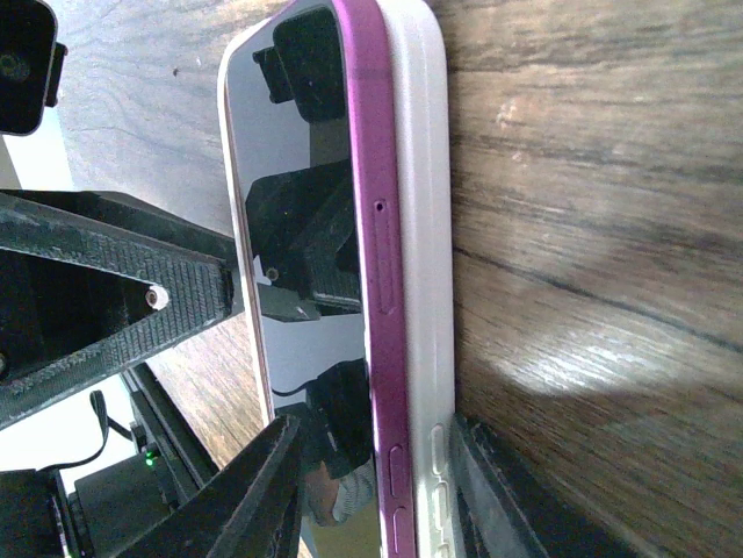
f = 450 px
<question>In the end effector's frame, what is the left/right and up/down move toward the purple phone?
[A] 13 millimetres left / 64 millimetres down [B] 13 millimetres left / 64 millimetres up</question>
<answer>B</answer>
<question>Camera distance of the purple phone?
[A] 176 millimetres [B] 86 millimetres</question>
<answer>B</answer>
